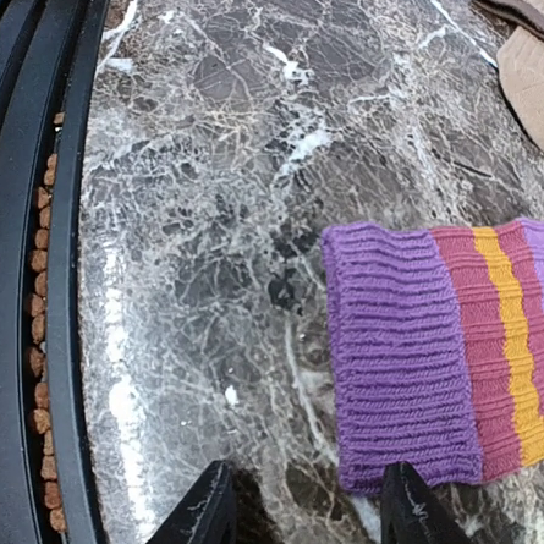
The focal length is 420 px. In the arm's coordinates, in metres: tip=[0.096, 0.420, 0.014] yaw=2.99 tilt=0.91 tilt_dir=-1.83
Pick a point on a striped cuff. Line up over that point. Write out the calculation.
Striped cuff: pixel (404, 405)
Spot straight below the gripper: (307, 480)
Offset right in the picture ≈ 0.022 m
Offset up in the picture ≈ 0.019 m
Picture right, in the arm's axes = (cos(yaw), sin(yaw)) = (cos(2.99), sin(2.99)) = (-0.989, 0.151)
Picture up, in the arm's axes = (-sin(yaw), cos(yaw)) = (-0.151, -0.989)
Move = offset right × picture right + offset up × picture up = 0.022 × (-0.989, 0.151) + 0.019 × (-0.151, -0.989) = (-0.025, -0.015) m
Goal = tip + move = (0.096, 0.420) + (-0.025, -0.015) = (0.071, 0.405) m
Length of the move = √((-0.025)² + (-0.015)²) = 0.029 m
Lined up already (within 0.02 m)? 0.029 ≥ 0.02, so no
